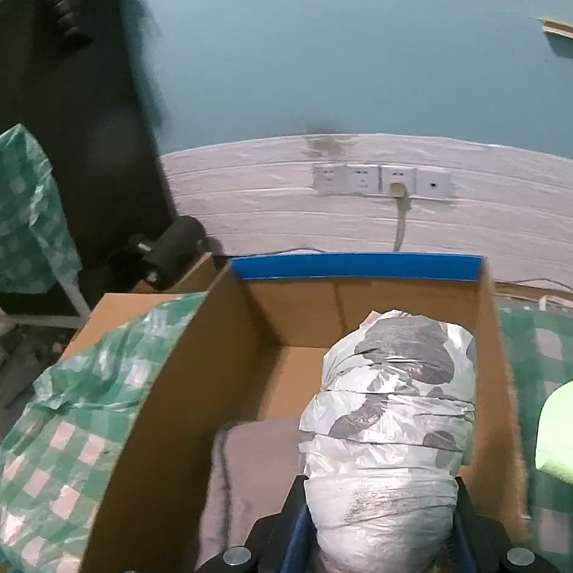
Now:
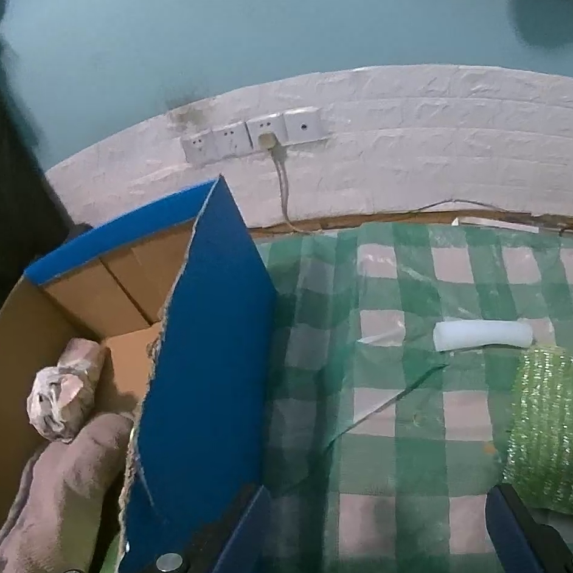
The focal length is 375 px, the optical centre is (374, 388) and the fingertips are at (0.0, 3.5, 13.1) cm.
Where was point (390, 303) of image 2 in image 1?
[560, 379]
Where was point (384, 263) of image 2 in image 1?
[553, 346]
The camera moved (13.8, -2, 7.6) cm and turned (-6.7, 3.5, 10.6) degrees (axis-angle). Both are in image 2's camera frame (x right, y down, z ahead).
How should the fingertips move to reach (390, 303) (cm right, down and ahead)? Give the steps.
Match in image 1: (560, 379)
Lens distortion: too large to triangulate
Estimated depth: about 25.9 cm
Right of the camera = (x - centre x) * depth / focal length = (390 - 374) * 25.9 / 375 = 1.1 cm
Down from the camera = (y - centre y) * depth / focal length = (303 - 388) * 25.9 / 375 = -5.9 cm
From the fingertips = (right, down, depth) - fingertips = (1.1, -5.9, 25.9) - (0.0, 3.5, 13.1) = (1.1, -9.4, 12.8) cm
Is that point where the fingertips would close? no
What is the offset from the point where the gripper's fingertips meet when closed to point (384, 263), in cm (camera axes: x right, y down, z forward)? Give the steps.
Match in image 1: (553, 346)
Lens distortion: too large to triangulate
Estimated depth: about 27.7 cm
Right of the camera: about 0.7 cm
Down from the camera: about -9.7 cm
From the fingertips = (right, down, depth) - fingertips = (0.7, -9.7, 27.7) - (0.0, 3.5, 13.1) = (0.7, -13.2, 14.6) cm
Is that point where the fingertips would close? no
